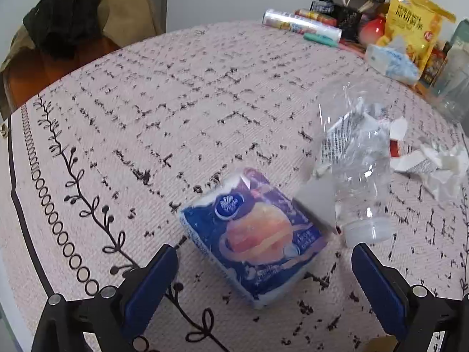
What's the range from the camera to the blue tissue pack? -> 11.5 cm
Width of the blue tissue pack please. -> 7.0 cm
